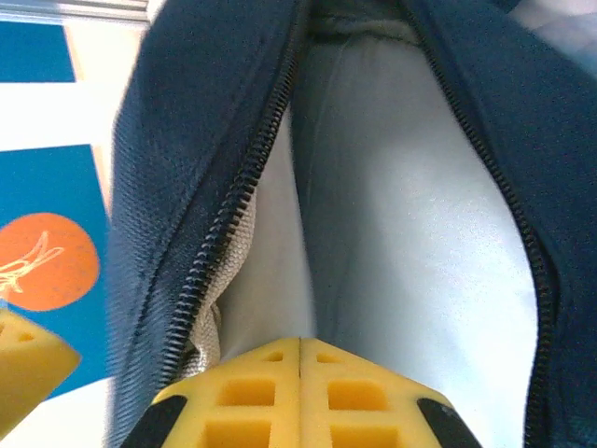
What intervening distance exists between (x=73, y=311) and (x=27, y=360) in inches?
22.36

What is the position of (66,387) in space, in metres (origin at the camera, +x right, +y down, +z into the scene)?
(-0.387, 0.276, 0.611)

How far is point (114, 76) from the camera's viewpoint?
0.67 m

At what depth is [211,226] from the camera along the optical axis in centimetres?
7.7

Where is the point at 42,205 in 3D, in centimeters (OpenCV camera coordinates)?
(-42.3, -3.0, 60.4)

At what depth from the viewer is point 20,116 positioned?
1.950ft

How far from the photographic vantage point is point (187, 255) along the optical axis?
76 millimetres

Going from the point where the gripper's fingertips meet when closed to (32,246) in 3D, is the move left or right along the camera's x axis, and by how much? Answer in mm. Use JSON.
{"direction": "left", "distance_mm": 435}

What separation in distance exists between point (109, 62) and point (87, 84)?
0.199 ft

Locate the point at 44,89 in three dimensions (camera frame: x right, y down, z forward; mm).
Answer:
(-426, -228, 613)

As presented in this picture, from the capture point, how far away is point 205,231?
77mm

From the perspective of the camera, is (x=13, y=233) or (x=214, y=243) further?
(x=13, y=233)

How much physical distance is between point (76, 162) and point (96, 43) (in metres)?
0.22

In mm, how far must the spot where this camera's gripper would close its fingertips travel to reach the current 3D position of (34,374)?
115

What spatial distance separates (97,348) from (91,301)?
0.08 m

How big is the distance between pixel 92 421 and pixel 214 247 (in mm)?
729

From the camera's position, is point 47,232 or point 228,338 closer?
point 228,338

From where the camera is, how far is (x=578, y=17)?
5.71 inches

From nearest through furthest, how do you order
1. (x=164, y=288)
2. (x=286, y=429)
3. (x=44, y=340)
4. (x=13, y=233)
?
(x=286, y=429), (x=164, y=288), (x=44, y=340), (x=13, y=233)

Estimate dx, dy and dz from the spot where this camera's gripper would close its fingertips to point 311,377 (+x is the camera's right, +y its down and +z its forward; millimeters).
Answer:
(1, -4, -24)

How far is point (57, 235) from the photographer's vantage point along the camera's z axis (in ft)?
2.01

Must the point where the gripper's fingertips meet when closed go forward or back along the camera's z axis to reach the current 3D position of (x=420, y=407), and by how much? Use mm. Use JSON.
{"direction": "back", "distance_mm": 33}

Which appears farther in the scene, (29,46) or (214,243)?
(29,46)

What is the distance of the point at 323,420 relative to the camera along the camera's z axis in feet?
0.19

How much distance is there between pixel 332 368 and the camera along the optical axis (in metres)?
0.07

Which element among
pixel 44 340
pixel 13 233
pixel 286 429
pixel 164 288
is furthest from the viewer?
pixel 13 233
